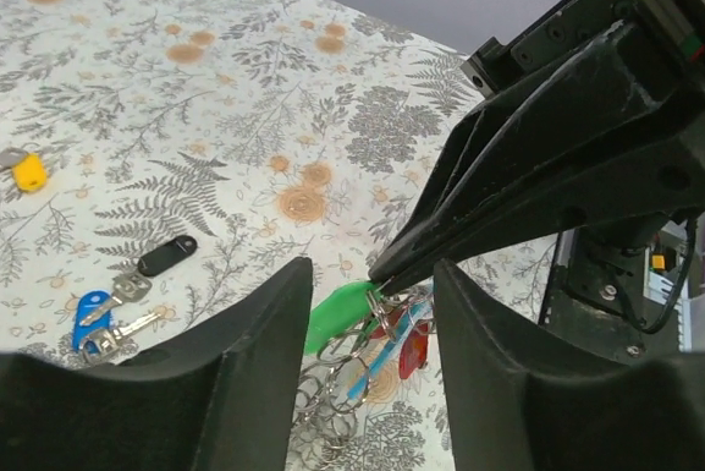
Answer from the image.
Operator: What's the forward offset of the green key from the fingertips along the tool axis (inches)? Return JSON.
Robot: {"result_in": 0.3}
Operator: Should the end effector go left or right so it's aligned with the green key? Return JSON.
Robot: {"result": "left"}
